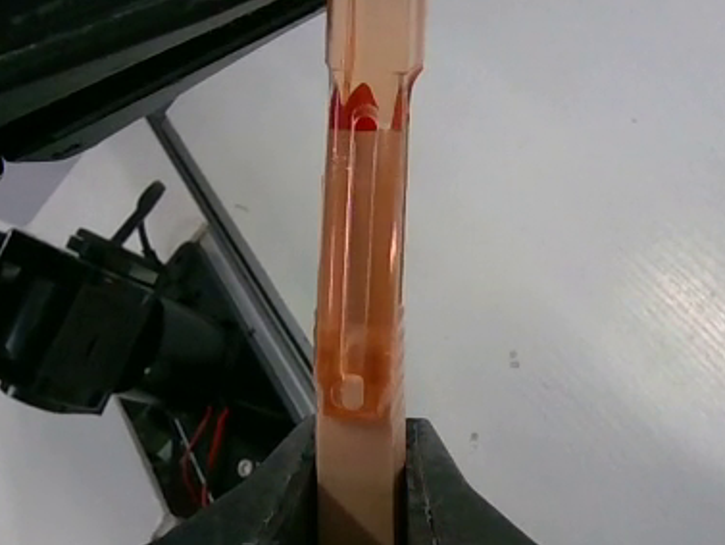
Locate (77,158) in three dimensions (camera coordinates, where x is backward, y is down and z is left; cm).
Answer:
(-67.9, -9.8, 24.8)

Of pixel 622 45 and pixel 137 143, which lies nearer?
pixel 622 45

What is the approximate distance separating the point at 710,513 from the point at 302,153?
0.333 metres

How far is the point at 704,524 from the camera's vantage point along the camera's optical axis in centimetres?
27.3

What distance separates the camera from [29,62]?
0.086m

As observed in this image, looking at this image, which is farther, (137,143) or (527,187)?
(137,143)

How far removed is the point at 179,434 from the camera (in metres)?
0.464

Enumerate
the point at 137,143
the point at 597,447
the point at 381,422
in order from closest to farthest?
the point at 381,422 → the point at 597,447 → the point at 137,143

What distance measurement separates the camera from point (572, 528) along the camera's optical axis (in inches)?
11.97

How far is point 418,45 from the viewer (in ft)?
0.342

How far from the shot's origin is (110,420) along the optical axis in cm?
52.8

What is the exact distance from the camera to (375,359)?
108 millimetres

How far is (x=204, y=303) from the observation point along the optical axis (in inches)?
19.33

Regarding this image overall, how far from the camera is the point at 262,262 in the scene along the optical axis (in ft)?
1.609

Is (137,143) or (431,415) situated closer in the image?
(431,415)

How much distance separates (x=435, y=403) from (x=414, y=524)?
28.2 centimetres

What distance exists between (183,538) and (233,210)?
457mm

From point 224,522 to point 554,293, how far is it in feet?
0.927

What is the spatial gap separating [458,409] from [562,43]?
0.657 feet

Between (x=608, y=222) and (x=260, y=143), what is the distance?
273 mm

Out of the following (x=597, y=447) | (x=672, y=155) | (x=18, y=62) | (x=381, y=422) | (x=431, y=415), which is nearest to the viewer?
(x=18, y=62)

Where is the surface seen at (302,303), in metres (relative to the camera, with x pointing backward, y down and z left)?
(-0.453, 0.019, 0.035)

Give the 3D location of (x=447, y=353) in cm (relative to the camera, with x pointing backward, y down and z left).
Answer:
(-37.6, 4.1, -4.2)
